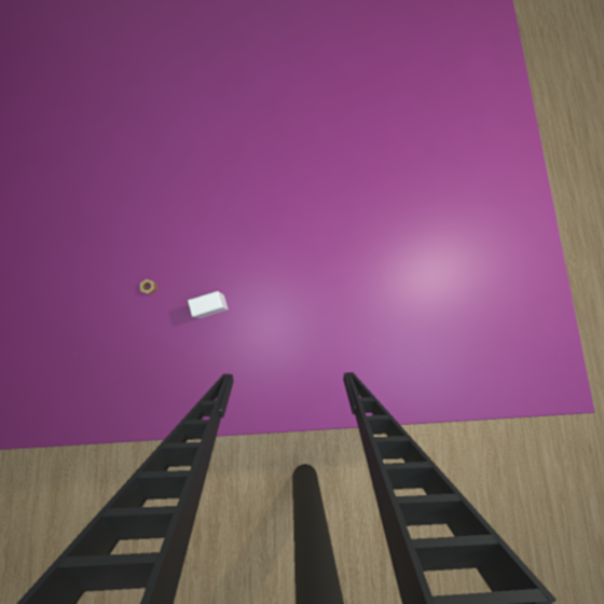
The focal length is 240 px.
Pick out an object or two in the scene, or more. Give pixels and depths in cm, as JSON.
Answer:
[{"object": "nut", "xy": [146, 284], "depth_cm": 30.4}, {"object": "block", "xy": [207, 304], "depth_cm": 28.0}]

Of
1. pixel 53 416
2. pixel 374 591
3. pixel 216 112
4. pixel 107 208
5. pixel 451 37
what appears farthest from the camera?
pixel 374 591

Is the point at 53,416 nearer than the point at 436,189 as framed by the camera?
Yes

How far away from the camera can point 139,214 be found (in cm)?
32.1

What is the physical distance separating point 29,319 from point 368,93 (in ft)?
1.84

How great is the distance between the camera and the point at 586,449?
2.984 ft

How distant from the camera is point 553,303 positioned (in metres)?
0.34

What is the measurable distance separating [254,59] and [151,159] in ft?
0.72

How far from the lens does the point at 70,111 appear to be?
1.105 feet

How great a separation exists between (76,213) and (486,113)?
617mm

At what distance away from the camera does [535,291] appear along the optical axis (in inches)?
13.29

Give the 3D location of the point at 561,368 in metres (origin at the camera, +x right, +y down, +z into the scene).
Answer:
(0.350, 0.090, 0.324)

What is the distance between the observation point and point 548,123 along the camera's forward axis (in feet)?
3.65

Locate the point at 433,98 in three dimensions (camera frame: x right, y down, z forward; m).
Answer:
(0.204, -0.317, 0.374)

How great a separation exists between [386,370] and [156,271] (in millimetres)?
325

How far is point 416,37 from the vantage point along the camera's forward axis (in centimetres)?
38.9

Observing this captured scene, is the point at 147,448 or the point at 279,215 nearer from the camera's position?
the point at 279,215

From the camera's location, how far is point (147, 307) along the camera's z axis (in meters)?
0.30
